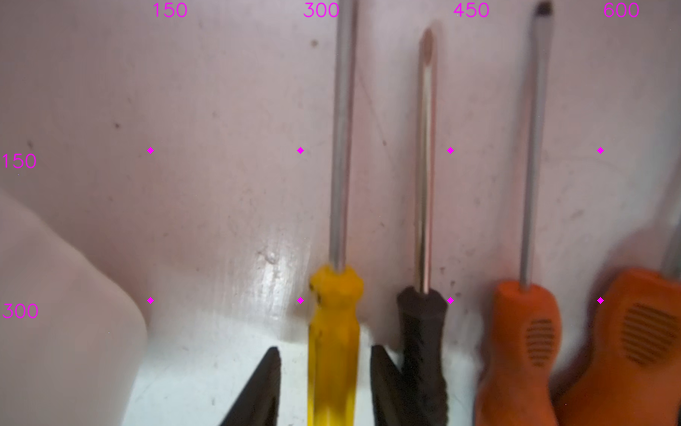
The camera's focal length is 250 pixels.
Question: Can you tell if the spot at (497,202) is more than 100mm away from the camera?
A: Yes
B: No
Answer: B

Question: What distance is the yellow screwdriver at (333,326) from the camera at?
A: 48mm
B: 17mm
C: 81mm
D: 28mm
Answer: C

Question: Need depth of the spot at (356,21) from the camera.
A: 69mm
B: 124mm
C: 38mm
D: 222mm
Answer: A

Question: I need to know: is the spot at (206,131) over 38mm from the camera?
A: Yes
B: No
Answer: A

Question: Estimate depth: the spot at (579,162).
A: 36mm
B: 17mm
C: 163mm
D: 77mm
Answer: D

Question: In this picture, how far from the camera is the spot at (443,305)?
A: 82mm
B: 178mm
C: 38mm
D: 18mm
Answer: A

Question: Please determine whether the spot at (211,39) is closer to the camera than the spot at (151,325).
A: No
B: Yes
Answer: B

